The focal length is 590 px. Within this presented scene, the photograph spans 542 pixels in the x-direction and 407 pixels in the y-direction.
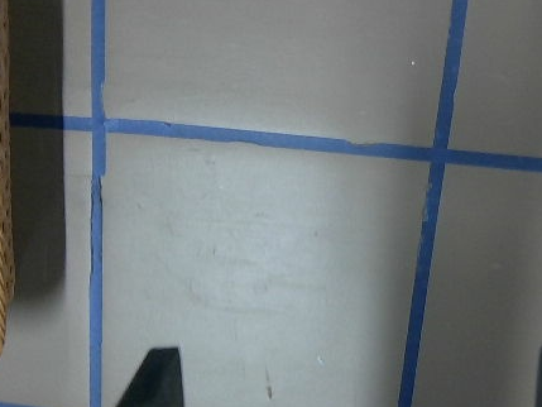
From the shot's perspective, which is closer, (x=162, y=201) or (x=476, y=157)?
(x=476, y=157)

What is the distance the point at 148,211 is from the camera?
0.437 meters

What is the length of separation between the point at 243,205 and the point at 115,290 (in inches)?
4.70

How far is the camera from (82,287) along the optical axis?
0.457 metres

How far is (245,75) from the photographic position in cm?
40.6

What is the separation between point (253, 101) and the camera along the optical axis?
409 mm

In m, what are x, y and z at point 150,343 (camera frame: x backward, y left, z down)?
(-0.457, 0.091, 0.107)

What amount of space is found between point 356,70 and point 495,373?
23.8 centimetres

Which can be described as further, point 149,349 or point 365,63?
point 149,349

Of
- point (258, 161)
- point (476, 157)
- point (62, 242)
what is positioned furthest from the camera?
point (62, 242)

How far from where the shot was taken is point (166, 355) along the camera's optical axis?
0.140 metres

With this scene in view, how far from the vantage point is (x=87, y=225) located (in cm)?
44.6

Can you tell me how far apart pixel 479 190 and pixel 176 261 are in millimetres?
222

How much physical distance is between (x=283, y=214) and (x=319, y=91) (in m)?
0.089

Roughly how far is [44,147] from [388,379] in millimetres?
302

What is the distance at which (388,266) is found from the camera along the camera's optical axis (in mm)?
415

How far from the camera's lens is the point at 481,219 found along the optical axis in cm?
39.7

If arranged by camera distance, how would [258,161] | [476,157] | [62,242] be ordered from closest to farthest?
[476,157] < [258,161] < [62,242]

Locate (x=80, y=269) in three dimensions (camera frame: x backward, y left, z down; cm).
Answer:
(-45.4, 14.2, 5.0)

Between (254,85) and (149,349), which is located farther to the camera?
(149,349)

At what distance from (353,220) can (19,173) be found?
0.804ft

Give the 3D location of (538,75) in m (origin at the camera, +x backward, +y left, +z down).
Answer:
(-0.373, -0.173, -0.083)

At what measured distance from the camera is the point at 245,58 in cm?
40.4
